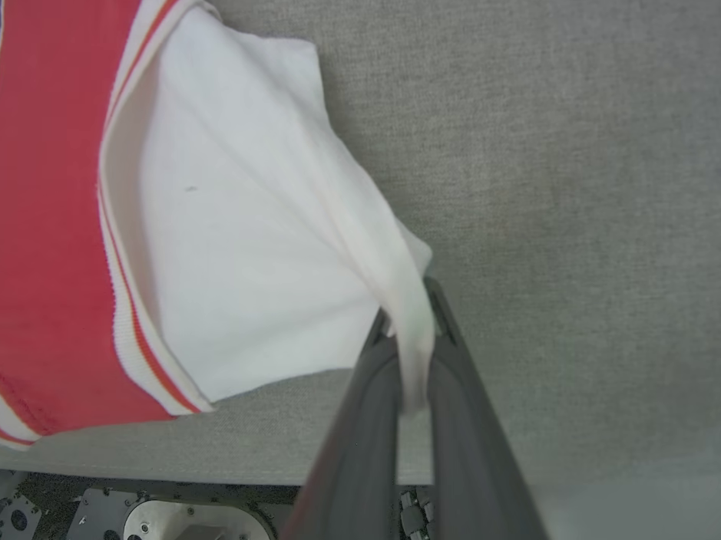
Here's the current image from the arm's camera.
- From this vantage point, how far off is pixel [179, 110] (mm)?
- About 134 millimeters.
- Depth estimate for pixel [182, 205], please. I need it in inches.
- Close to 5.5 inches.
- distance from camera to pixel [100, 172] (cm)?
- 14.4 centimeters or so.
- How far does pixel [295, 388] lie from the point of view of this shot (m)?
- Estimated at 0.166 meters.
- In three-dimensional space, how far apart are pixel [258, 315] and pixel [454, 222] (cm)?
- Approximately 7.9 centimeters.
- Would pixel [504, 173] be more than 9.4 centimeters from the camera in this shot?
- yes
